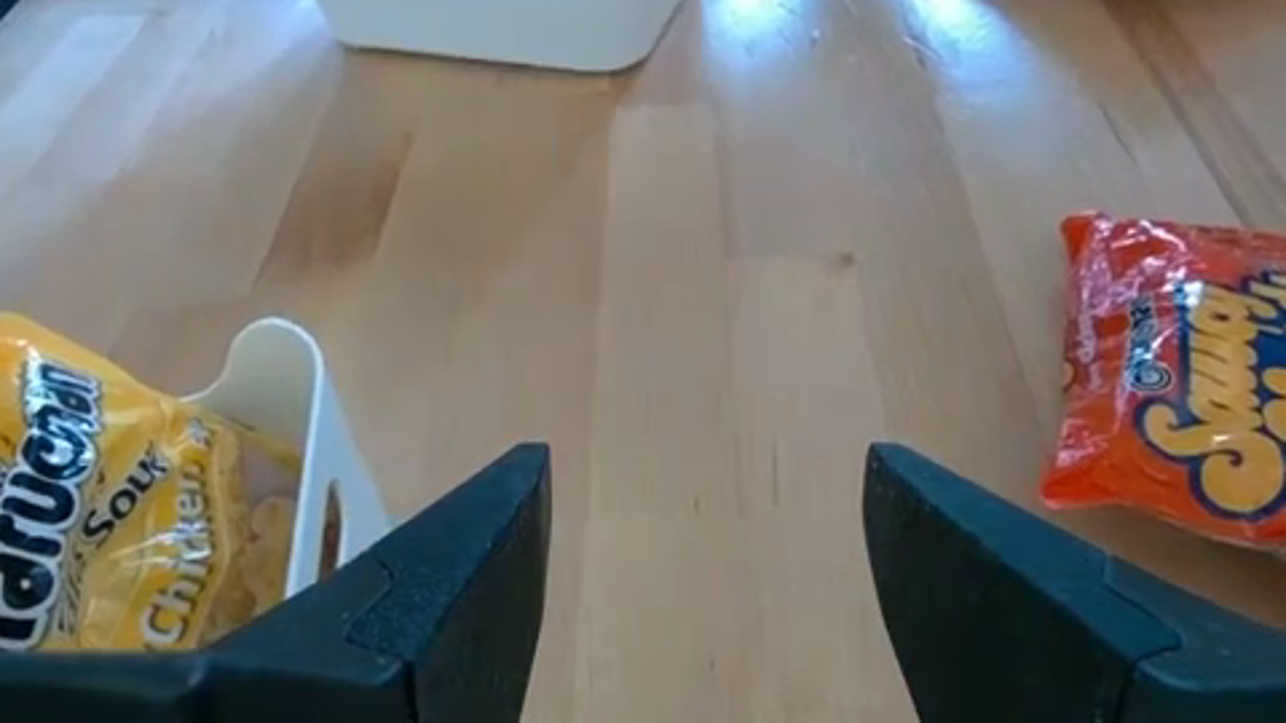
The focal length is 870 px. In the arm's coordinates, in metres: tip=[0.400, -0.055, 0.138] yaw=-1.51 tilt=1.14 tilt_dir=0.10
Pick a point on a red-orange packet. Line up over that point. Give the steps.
Red-orange packet: pixel (1268, 352)
Going straight down, the gripper lands: below the image
Offset right in the image: about 0.151 m
Offset up in the image: about 0.089 m
Image right, in the arm's axes = (cos(yaw), sin(yaw)) = (cos(-1.51), sin(-1.51)) = (0.061, -0.998)
Image up, in the arm's axes = (-sin(yaw), cos(yaw)) = (0.998, 0.061)
Move = offset right * image right + offset up * image up = 0.151 * (0.061, -0.998) + 0.089 * (0.998, 0.061) = (0.098, -0.145) m
New position = tip + move = (0.400, -0.055) + (0.098, -0.145) = (0.498, -0.200) m
Length of the move = sqrt(0.098^2 + (-0.145)^2) = 0.175 m
Lined up before the move (within 0.02 m)? 0.175 >= 0.02, so no
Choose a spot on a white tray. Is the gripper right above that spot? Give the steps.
White tray: pixel (274, 392)
Going straight down, the gripper lands: below the image
Offset right in the image: about -0.109 m
Offset up in the image: about 0.085 m
Image right, in the arm's axes = (cos(yaw), sin(yaw)) = (cos(-1.51), sin(-1.51)) = (0.061, -0.998)
Image up, in the arm's axes = (-sin(yaw), cos(yaw)) = (0.998, 0.061)
Move = offset right * image right + offset up * image up = -0.109 * (0.061, -0.998) + 0.085 * (0.998, 0.061) = (0.078, 0.114) m
New position = tip + move = (0.400, -0.055) + (0.078, 0.114) = (0.478, 0.059) m
Length of the move = sqrt(0.078^2 + 0.114^2) = 0.138 m
Lined up (within 0.02 m)? 0.138 >= 0.02, so no
